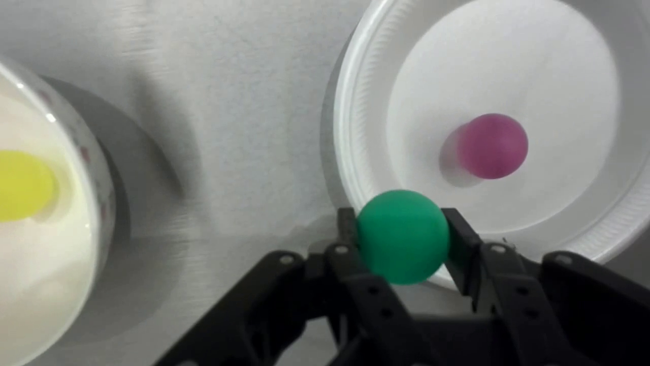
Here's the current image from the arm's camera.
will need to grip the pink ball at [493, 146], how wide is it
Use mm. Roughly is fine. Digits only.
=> 42
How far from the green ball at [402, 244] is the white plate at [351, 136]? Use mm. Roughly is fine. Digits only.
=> 91
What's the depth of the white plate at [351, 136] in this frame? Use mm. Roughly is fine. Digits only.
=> 218
